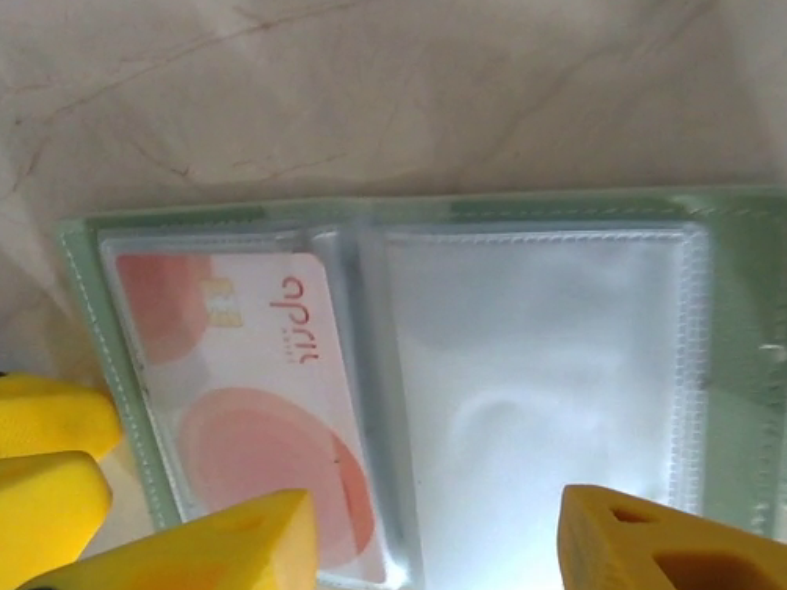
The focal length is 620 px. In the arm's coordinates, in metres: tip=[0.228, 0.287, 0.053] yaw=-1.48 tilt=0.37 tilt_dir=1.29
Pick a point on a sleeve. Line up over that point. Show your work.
Sleeve: at (543, 413)
Spot straight below the gripper: (491, 413)
Gap right in the picture: about 0.010 m
Gap up in the picture: about 0.001 m
Picture right, in the arm's axes = (cos(yaw), sin(yaw)) = (cos(-1.48), sin(-1.48)) = (0.091, -0.996)
Picture up, in the arm's axes = (-sin(yaw), cos(yaw)) = (0.996, 0.091)
Move = gap right * picture right + gap up * picture up = 0.010 * (0.091, -0.996) + 0.001 * (0.996, 0.091) = (0.002, -0.010) m
New position = tip + move = (0.228, 0.287) + (0.002, -0.010) = (0.230, 0.277) m
Distance to move = sqrt(0.002^2 + (-0.010)^2) = 0.010 m
Lined up before moving (within 0.02 m)? 0.010 < 0.02, so yes
